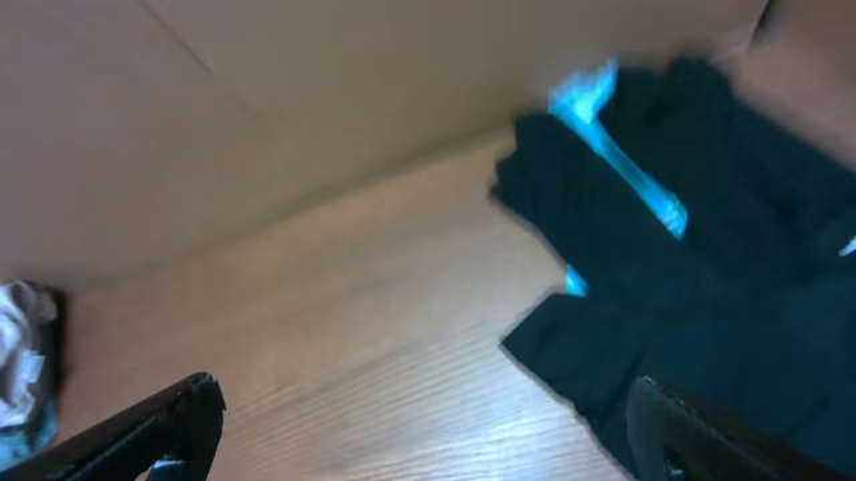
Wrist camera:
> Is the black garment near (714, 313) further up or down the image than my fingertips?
The black garment near (714, 313) is further up in the image.
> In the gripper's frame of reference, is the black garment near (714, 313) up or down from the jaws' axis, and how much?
Go 175 mm down.
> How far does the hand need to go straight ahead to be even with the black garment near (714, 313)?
Roughly 290 mm.
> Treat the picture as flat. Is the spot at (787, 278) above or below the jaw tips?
The spot at (787, 278) appears above the jaw tips in the picture.
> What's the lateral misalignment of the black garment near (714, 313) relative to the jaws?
From here, 288 mm right.
